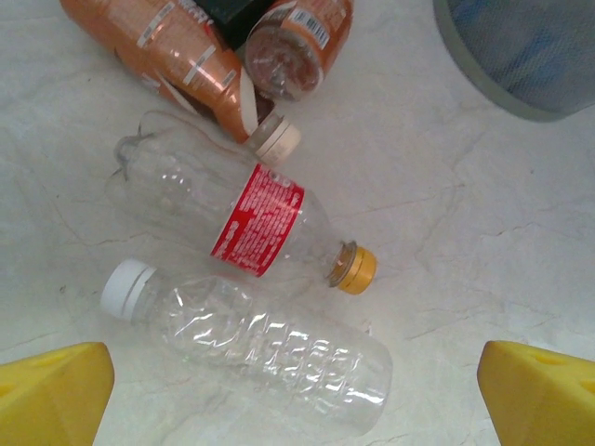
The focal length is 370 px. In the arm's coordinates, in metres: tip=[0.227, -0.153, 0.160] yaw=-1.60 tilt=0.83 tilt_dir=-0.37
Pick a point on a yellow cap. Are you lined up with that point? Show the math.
Yellow cap: pixel (360, 274)
Going straight down, the gripper lands at: (225, 354)
Error right in the image ≈ 0.078 m
Error up in the image ≈ 0.044 m
Image right, in the arm's axes = (cos(yaw), sin(yaw)) = (cos(-1.60), sin(-1.60)) = (-0.029, -1.000)
Image up, in the arm's axes = (-sin(yaw), cos(yaw)) = (1.000, -0.029)
Move = error right × image right + error up × image up = 0.078 × (-0.029, -1.000) + 0.044 × (1.000, -0.029) = (0.042, -0.079) m
Target = tip + move = (0.227, -0.153) + (0.042, -0.079) = (0.269, -0.232) m
Length of the move = √(0.042² + (-0.079)²) = 0.089 m
Lined up (within 0.02 m)? 0.089 ≥ 0.02, so no
